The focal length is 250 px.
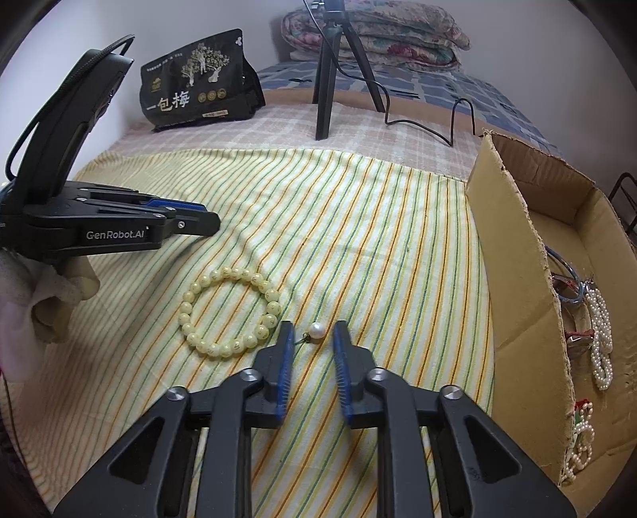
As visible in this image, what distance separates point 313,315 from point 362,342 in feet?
0.099

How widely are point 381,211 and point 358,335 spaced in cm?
9.5

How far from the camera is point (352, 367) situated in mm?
84

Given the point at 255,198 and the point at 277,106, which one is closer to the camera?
the point at 255,198

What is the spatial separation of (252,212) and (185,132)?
0.873ft

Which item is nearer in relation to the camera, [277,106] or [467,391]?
[467,391]

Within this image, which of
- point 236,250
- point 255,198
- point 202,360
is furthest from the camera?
point 255,198

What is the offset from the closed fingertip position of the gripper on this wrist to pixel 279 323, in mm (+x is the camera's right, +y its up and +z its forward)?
(-19, 5, 0)

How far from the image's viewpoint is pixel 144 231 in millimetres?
102

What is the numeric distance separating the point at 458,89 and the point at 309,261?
2.685 ft

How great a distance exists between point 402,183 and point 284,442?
0.669 feet

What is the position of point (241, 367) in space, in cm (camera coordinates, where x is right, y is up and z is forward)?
(-3.7, -5.3, 11.6)

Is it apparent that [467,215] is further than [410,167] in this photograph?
No

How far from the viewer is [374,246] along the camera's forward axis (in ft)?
0.508

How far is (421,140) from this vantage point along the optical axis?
9.71 inches

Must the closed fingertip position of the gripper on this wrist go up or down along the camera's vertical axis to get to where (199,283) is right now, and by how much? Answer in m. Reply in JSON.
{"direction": "up", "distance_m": 0.024}

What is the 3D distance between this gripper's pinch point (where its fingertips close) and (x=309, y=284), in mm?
29

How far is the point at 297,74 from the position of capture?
0.550 meters

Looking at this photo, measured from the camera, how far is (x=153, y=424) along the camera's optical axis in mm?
48

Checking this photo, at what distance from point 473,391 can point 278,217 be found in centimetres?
17.0

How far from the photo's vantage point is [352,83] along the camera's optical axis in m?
0.468

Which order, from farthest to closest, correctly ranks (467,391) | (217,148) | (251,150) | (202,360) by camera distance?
(217,148), (251,150), (202,360), (467,391)

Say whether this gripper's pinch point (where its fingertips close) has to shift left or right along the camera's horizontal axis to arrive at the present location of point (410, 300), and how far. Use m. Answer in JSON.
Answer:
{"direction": "right", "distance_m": 0.054}

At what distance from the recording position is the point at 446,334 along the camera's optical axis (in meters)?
0.117

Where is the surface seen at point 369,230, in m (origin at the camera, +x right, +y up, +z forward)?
(0.038, 0.023, 0.163)

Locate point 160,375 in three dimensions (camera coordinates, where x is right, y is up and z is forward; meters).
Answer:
(-0.090, -0.065, 0.112)

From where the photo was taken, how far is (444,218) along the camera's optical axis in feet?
0.547
